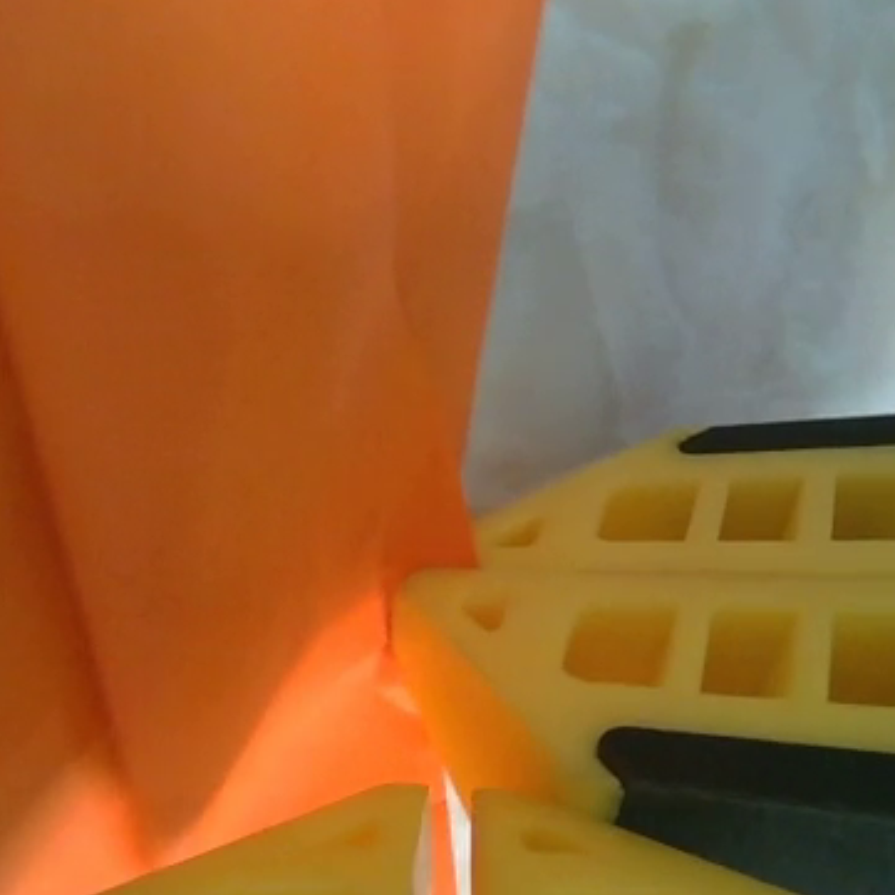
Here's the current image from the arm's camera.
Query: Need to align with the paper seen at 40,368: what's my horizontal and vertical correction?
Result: Left 34 mm / up 45 mm.
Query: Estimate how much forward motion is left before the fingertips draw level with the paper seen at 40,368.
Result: About 5 mm.
